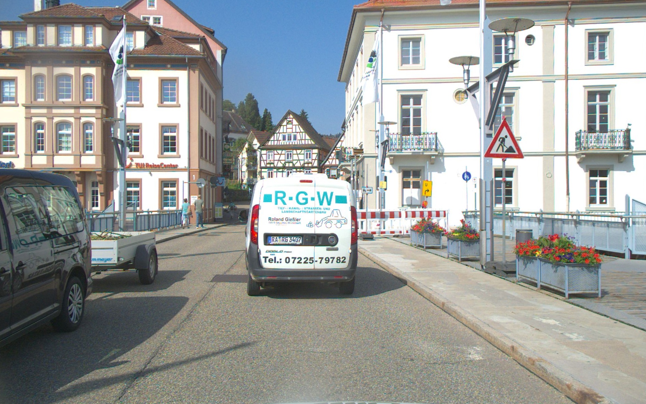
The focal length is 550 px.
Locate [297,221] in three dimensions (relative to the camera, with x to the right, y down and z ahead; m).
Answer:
(-0.39, 0.29, 8.59)

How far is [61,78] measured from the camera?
35.8m

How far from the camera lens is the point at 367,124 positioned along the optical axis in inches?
1090

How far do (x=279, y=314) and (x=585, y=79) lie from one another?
24.2 m

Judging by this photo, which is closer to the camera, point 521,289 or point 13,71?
point 521,289

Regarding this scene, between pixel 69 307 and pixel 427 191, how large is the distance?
18326 millimetres

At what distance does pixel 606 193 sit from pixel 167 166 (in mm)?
26188

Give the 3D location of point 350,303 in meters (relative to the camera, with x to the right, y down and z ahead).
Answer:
(0.40, 1.44, 8.21)

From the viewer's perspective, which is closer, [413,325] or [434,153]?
[413,325]

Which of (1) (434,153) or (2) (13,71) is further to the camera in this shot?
(2) (13,71)

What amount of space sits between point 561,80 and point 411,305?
22340mm

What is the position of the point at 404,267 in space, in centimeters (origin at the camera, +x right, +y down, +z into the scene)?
(175, 135, 1183)

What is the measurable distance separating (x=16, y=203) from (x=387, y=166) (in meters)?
23.2

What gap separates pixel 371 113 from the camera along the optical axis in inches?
1089

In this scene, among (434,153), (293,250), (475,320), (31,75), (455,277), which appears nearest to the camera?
(475,320)

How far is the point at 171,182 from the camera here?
121ft

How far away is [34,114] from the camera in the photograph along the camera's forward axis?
35.6 metres

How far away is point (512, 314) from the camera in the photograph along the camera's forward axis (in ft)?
22.7

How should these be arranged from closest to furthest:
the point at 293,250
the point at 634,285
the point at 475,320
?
1. the point at 475,320
2. the point at 293,250
3. the point at 634,285

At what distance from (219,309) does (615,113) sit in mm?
24803

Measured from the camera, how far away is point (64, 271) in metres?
6.08

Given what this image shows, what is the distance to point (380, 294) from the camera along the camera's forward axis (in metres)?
9.13

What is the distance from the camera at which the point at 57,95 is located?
3579cm
